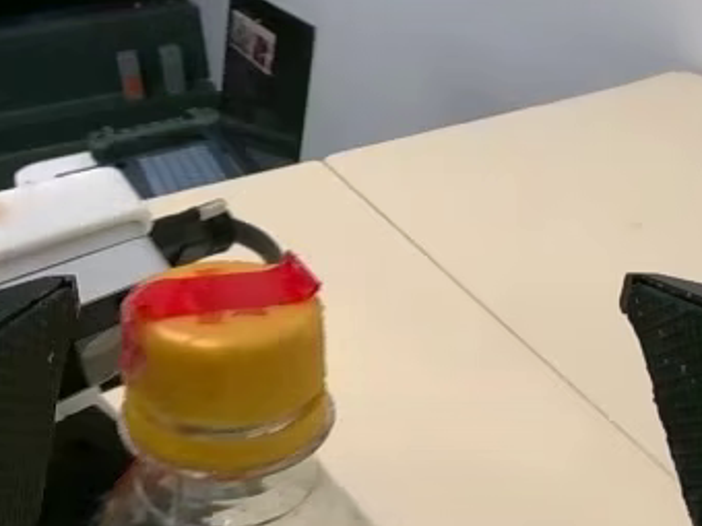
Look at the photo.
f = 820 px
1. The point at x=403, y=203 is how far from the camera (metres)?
About 0.641 metres
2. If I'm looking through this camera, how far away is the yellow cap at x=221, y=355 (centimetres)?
About 10.2 centimetres
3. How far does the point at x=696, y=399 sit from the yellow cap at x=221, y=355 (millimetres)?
About 54 millimetres
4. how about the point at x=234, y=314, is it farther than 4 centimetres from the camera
Yes
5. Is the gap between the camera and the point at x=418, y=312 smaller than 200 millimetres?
No
